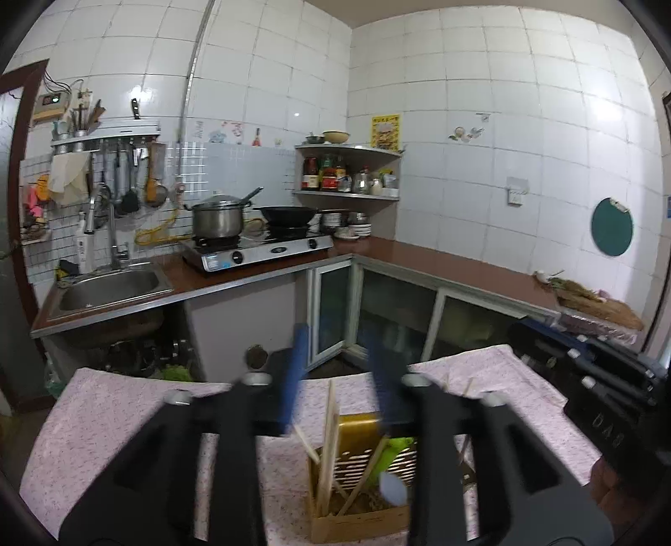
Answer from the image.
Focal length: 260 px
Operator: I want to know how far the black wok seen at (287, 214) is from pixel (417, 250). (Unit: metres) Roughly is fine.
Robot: 0.85
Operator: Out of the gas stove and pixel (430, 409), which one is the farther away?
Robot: gas stove
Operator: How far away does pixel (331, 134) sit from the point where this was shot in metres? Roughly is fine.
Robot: 1.51
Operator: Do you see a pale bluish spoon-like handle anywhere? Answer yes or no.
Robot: yes
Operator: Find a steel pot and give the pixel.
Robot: (217, 219)
